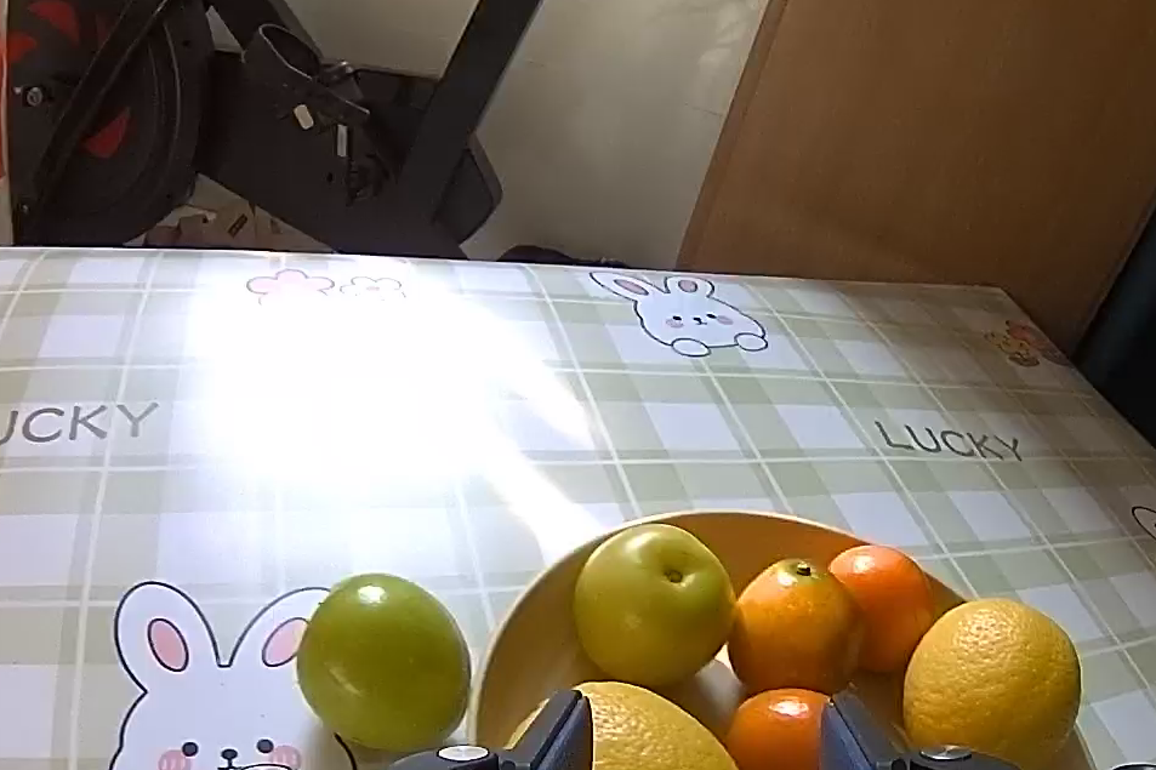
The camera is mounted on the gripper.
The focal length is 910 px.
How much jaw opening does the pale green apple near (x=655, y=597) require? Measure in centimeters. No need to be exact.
4 cm
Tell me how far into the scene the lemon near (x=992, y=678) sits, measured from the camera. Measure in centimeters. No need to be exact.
24 cm
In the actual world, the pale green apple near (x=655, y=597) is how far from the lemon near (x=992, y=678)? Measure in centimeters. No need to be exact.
10 cm
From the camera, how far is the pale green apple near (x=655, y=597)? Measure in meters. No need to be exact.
0.24 m
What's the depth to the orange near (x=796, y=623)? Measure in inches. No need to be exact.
10 in
